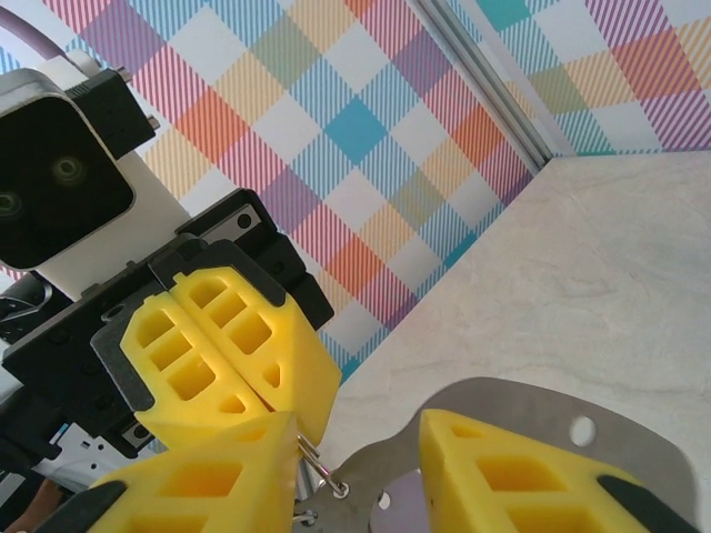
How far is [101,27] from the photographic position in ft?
2.12

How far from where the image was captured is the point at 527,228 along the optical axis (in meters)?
0.73

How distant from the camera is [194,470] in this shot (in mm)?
72

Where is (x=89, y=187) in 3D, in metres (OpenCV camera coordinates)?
(-0.081, -0.025, 0.134)

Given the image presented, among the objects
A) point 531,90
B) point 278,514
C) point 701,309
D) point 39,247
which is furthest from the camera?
point 531,90

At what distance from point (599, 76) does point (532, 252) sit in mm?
271

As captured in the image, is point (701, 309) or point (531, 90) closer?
point (701, 309)

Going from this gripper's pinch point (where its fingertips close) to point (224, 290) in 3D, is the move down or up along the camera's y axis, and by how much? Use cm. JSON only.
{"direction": "up", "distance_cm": 2.8}

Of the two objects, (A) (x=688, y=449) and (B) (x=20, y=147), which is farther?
(A) (x=688, y=449)

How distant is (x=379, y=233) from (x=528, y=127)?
356 millimetres

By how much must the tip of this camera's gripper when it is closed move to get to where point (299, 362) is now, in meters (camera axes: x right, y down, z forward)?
(-0.015, -0.010, 0.023)

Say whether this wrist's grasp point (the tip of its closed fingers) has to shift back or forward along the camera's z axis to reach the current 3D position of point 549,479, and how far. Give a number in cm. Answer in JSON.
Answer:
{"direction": "back", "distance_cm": 2.7}

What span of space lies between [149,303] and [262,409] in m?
0.05

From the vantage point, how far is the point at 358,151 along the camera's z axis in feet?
2.59

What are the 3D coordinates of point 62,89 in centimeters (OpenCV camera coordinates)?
(-8.0, -5.0, 12.0)

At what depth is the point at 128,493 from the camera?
0.202 ft

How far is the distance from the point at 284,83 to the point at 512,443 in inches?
29.68

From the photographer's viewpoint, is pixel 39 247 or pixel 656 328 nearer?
pixel 39 247

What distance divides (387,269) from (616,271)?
40.8 cm

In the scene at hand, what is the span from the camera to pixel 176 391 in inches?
4.45

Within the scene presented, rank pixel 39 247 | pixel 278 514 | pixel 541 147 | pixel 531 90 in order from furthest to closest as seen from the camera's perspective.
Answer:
pixel 541 147 > pixel 531 90 > pixel 39 247 > pixel 278 514

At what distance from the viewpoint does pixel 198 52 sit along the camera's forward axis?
0.69 metres

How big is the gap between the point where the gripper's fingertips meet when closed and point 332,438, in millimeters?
664

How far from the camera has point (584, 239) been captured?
2.008 ft

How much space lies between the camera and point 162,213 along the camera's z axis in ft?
0.53

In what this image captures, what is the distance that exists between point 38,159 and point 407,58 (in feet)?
2.52

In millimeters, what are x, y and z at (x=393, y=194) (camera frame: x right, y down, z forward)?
(82, -138, 824)
